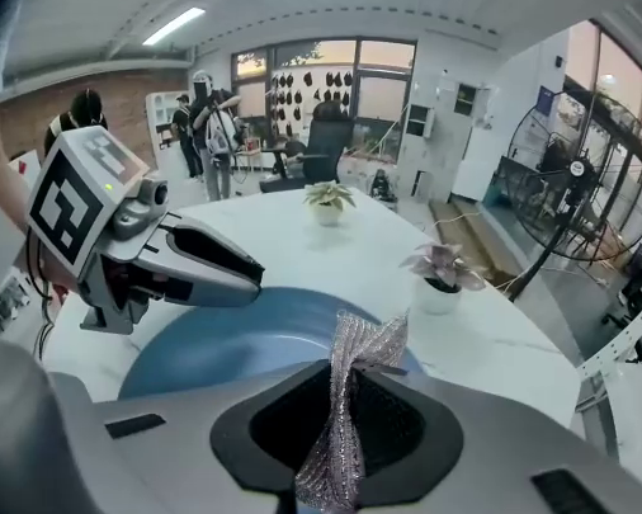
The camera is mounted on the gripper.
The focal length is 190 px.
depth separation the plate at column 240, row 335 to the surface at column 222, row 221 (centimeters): 20
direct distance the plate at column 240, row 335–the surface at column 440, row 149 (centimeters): 307
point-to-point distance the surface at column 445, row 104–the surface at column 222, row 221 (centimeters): 301
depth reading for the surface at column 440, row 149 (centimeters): 217
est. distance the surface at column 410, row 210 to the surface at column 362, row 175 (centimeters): 93
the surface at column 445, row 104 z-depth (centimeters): 183
